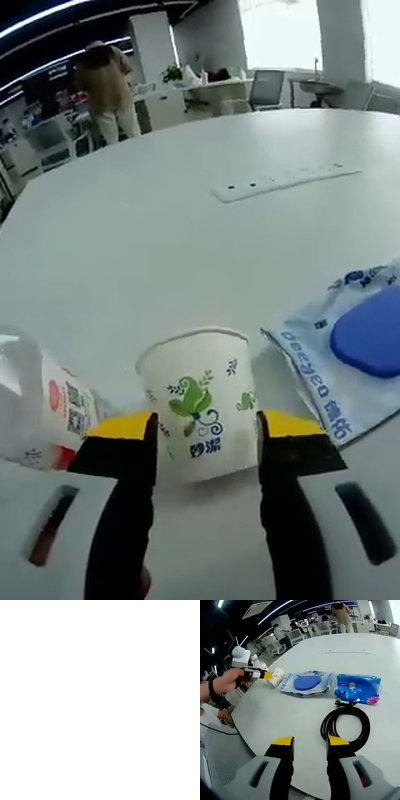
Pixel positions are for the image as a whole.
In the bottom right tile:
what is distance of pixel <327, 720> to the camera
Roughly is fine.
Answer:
~7 in
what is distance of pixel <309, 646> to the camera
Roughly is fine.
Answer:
~25 in
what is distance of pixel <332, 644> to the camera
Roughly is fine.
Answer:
~20 in
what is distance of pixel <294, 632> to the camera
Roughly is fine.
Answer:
~88 in
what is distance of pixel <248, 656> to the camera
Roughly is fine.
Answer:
~10 in
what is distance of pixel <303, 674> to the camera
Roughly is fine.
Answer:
~14 in
